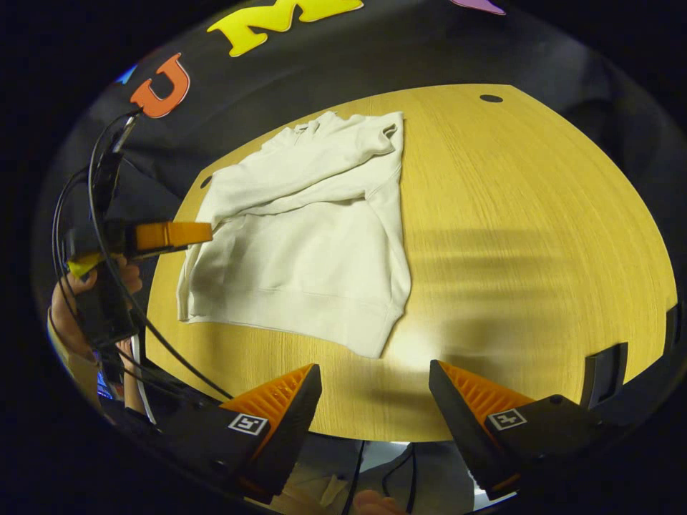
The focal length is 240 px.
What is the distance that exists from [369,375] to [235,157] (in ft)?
2.49

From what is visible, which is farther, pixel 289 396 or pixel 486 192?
pixel 486 192

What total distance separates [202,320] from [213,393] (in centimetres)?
14.5

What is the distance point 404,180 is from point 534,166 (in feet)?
0.64

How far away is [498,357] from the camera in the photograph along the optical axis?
0.491ft

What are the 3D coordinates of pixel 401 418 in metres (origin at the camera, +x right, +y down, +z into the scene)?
(0.048, 0.171, 0.160)

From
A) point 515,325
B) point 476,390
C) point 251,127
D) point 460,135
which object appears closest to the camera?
point 476,390

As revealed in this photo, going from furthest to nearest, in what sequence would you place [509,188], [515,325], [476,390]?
1. [509,188]
2. [515,325]
3. [476,390]

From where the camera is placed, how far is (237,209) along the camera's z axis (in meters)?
0.38

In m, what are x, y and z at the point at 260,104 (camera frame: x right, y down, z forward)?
(-0.268, -0.510, 0.503)

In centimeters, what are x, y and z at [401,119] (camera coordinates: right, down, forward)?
(9.6, -28.9, 33.8)

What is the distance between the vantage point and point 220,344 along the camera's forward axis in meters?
0.29

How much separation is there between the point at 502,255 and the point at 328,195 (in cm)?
22.2

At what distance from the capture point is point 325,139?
0.41m

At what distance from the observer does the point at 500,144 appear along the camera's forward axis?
9.76 inches

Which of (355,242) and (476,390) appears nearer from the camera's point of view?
(476,390)

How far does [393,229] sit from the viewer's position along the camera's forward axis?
237mm

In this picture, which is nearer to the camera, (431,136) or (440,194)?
(440,194)

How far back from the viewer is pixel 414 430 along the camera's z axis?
0.486 feet

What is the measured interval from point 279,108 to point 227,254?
0.53m

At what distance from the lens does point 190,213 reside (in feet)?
1.89

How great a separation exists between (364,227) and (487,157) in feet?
0.70

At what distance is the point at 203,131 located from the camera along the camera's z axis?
1.861 feet
